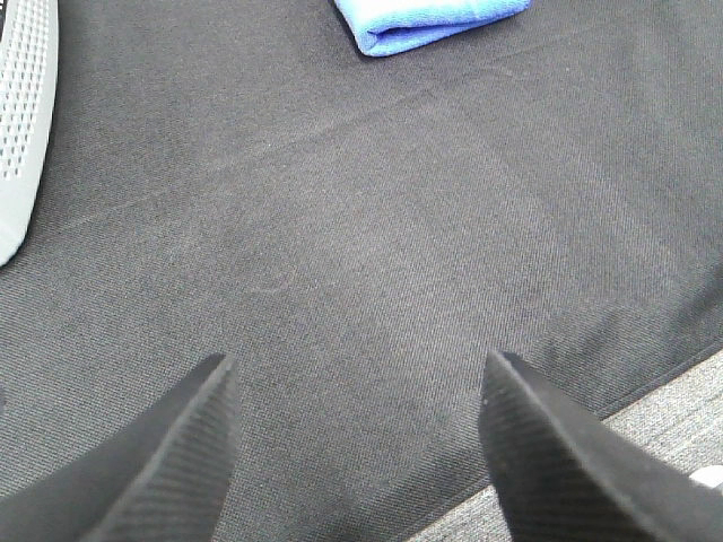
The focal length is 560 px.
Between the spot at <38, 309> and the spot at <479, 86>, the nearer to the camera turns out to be the spot at <38, 309>.
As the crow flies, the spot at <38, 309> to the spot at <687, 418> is 0.42 m.
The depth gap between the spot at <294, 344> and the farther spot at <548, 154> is 0.08 m.
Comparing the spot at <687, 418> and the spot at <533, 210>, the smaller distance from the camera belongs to the spot at <687, 418>.
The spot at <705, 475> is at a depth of 0.33 m.
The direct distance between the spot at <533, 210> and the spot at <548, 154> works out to 0.06 m.
